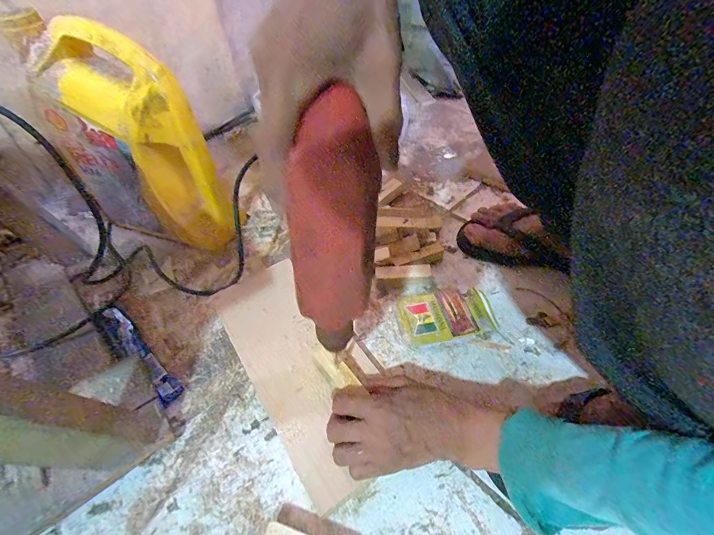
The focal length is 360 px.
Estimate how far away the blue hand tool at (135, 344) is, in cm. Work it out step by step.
Edges: (103, 309), (174, 401)
Actual span across the line of sight ≈ 14.0 cm
Span in pixels = √((174 - 103)² + (401 - 309)²) = 116 px
Distance from the camera = focal length × actual span / span in pixels = 360 × 14.0 / 116 = 43.4 cm
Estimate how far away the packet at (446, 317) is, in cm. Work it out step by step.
Edges: (400, 324), (491, 308)
Actual span across the line of sight ≈ 11.7 cm
Span in pixels = √((491 - 400)² + (324 - 308)²) = 92 px
Distance from the camera = focal length × actual span / span in pixels = 360 × 11.7 / 92 = 45.8 cm
